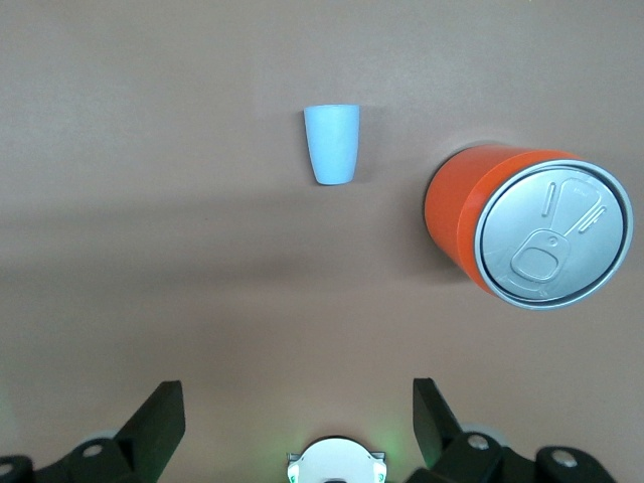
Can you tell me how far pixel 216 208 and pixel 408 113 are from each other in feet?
1.069

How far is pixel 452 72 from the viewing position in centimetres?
54.9

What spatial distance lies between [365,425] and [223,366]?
28.5cm

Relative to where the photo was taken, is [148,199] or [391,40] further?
[148,199]

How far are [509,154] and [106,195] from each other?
0.586 m

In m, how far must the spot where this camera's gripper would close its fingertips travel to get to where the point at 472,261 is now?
0.327

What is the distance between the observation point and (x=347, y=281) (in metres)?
0.644

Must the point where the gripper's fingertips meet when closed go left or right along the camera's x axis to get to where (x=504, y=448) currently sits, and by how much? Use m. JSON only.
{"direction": "right", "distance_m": 0.061}

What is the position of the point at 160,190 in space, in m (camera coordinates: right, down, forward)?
(-0.258, -0.082, 0.610)

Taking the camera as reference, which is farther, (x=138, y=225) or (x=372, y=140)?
(x=138, y=225)

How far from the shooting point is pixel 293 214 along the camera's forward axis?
2.019ft

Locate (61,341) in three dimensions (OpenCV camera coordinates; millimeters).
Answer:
(-472, 177, 693)

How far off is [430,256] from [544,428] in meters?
0.409

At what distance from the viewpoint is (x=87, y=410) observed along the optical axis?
0.735 metres

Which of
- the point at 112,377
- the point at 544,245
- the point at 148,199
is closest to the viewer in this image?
the point at 544,245

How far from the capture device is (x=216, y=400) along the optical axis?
0.720 meters

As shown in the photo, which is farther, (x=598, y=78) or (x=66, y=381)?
(x=66, y=381)

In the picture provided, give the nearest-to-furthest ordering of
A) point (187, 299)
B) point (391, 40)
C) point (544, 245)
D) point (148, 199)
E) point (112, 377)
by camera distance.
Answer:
point (544, 245), point (391, 40), point (148, 199), point (187, 299), point (112, 377)

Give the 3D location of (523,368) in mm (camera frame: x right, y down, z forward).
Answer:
(350, 221, 680)

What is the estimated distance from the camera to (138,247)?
0.638 meters

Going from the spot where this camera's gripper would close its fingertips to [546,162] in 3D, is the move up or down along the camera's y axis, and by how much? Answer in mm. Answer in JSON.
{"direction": "up", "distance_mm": 142}

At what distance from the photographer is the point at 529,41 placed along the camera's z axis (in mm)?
534

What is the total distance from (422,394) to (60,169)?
660 millimetres

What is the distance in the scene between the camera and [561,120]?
1.842 feet

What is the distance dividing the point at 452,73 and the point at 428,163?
0.421 feet

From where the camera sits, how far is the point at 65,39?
0.551 metres

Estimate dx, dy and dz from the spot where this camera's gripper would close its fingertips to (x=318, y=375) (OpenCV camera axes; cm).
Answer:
(0.0, 17.8, 53.3)
